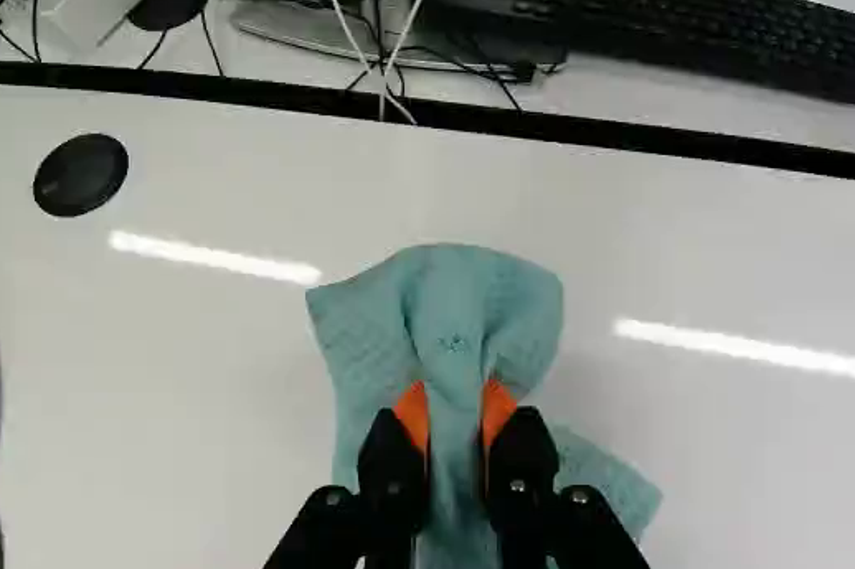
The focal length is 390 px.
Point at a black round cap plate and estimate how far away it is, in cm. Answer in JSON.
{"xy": [80, 177], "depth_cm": 35.4}
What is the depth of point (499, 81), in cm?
37.0
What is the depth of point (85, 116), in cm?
37.5
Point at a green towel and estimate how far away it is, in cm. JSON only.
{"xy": [449, 317], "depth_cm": 14.9}
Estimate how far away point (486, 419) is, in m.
0.132
